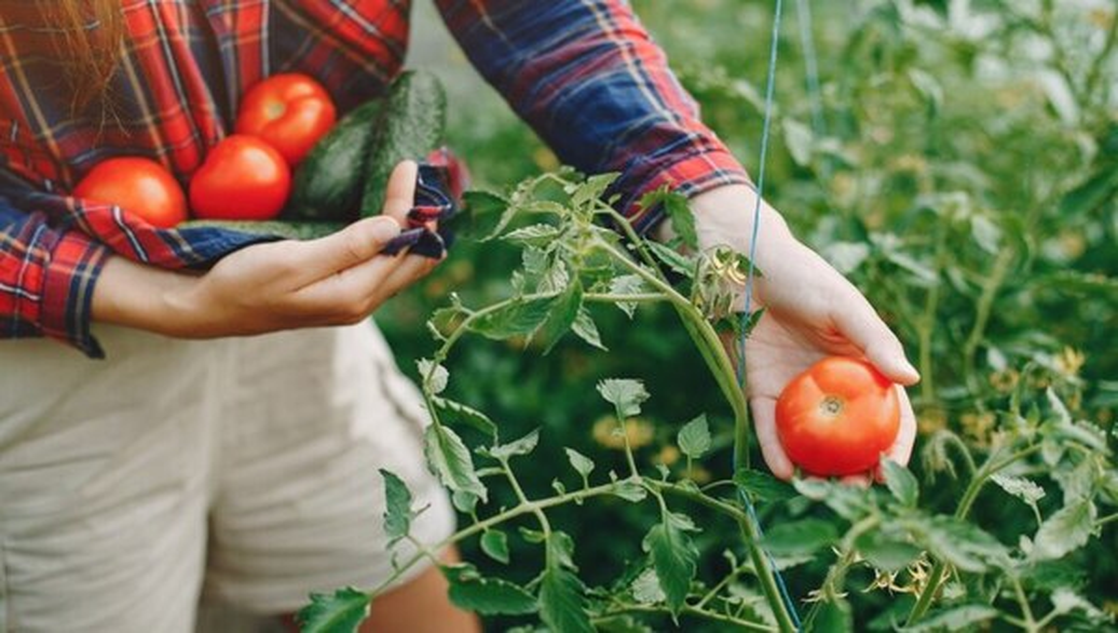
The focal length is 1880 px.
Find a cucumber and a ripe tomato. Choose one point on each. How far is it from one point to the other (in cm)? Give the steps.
Cucumber: at (403, 131), depth ≈ 126.0 cm
Ripe tomato: at (837, 417), depth ≈ 103.1 cm
Difference across the image ≈ 31.4 cm
Depth difference = 126.0 − 103.1 = 22.9 cm
Straight-line distance = √(difference across the image² + depth difference²) = √(31.4² + 22.9²) = 38.9 cm
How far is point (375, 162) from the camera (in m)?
1.257
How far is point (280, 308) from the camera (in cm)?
116.6
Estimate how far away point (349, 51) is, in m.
1.299
